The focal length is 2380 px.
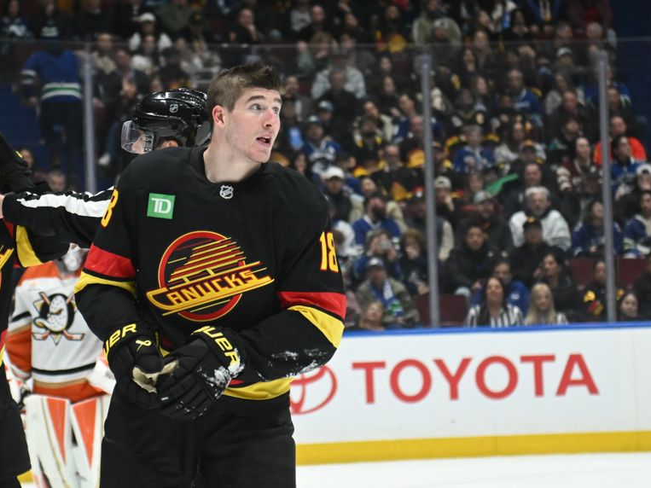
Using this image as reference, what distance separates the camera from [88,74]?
13.3 m

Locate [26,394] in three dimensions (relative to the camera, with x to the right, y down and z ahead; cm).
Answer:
(-117, 59, 936)

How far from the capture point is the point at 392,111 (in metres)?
13.6

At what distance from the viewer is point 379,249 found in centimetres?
1333

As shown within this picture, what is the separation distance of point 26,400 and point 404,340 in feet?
12.9

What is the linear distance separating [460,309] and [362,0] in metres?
7.99

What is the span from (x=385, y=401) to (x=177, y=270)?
7993 mm

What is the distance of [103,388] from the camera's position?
8.96m

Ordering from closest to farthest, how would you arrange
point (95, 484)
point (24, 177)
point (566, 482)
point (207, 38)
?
point (24, 177) < point (95, 484) < point (566, 482) < point (207, 38)

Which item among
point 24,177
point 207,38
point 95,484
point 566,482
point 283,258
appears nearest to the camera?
point 283,258

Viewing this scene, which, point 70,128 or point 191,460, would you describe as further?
point 70,128

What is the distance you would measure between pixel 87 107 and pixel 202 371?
8802 millimetres

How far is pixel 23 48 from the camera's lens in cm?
1318

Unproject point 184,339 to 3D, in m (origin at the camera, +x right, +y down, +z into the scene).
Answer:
(-0.29, 0.20, 4.96)

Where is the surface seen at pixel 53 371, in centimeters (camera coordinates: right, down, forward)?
(-104, 49, 910)

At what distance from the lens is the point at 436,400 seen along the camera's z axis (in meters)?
12.9

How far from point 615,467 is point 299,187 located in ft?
24.5

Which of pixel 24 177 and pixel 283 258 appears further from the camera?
pixel 24 177

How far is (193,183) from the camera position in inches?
194

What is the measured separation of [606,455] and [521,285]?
43.5 inches

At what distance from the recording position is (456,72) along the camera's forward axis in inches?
535

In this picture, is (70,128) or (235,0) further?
(235,0)

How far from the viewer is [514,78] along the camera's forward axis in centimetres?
1373
